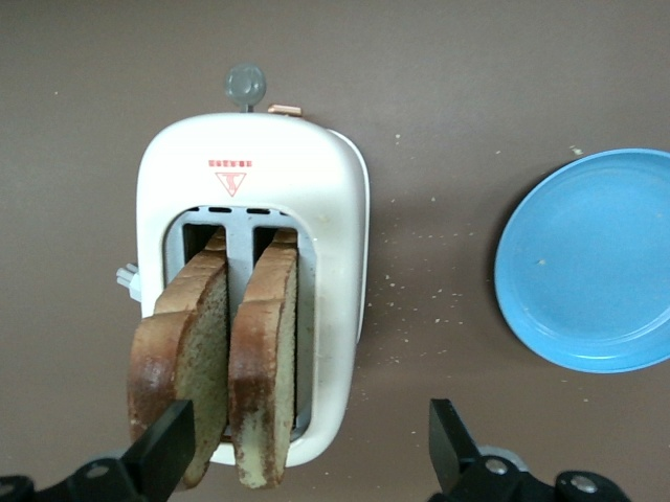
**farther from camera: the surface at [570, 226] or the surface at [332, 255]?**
surface at [570, 226]

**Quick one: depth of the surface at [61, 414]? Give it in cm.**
45.9

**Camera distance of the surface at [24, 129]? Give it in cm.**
38.7

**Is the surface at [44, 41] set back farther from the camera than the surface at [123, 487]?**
Yes.

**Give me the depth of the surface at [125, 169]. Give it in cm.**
38.7

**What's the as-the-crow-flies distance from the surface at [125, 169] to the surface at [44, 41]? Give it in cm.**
13.1

